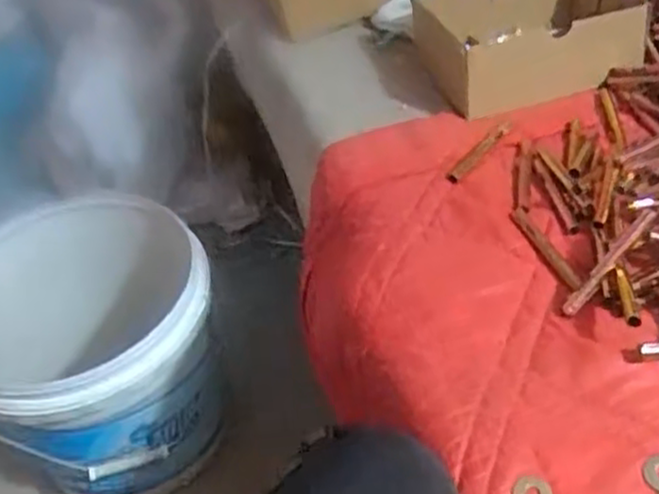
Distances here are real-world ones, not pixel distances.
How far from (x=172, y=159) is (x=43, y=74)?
33.9 centimetres

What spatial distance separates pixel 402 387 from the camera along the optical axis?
1.569 feet

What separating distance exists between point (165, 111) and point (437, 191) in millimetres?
676

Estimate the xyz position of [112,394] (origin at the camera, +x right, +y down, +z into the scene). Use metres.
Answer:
(-0.197, 0.135, 0.722)

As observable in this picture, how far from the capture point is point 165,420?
0.81 metres

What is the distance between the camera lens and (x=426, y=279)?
53.7 cm

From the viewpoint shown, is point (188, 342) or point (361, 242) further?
point (188, 342)

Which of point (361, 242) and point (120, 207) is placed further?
point (120, 207)

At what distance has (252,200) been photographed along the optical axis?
118.6cm

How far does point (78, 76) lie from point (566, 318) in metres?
1.05

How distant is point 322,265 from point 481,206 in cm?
13.6

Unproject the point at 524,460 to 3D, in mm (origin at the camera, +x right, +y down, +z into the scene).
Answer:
(110, 120, 421)

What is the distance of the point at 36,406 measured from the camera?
0.71 meters

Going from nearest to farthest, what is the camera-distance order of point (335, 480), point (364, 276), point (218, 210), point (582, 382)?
point (335, 480)
point (582, 382)
point (364, 276)
point (218, 210)

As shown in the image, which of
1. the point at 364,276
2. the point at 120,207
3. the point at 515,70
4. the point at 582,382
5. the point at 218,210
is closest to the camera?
the point at 582,382

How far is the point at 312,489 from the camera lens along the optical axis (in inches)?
14.98

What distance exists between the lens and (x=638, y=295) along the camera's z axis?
0.48m

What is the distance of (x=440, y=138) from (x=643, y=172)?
6.61 inches

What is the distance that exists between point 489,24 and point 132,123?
0.68 metres

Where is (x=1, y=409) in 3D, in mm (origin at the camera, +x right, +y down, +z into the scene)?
(-294, 147, 724)

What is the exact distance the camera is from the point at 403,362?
487 millimetres

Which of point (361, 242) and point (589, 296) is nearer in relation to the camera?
point (589, 296)

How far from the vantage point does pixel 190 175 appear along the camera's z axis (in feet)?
3.83
